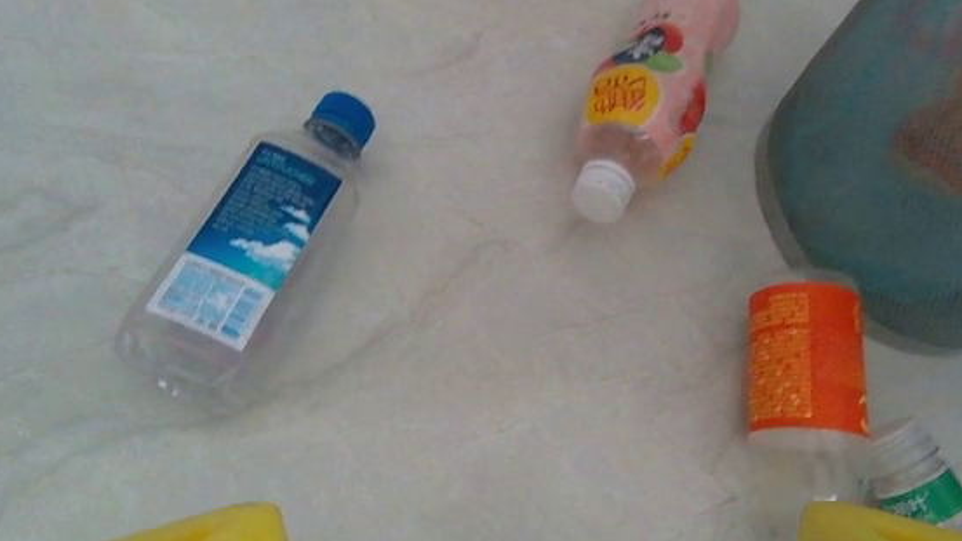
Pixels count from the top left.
Down or up in the picture: which way must the green-capped bottle @ x=915, y=470 go to end up at the pink bottle @ x=660, y=89?
A) up
B) down

A

Versus the pink bottle @ x=660, y=89, is the blue-labelled bottle @ x=253, y=270 further right or further left in the image?
A) left
B) right

A

in the photo, which way should the gripper shift sideways to get out of the way of the green-capped bottle @ x=915, y=470?
A) left
B) right

A

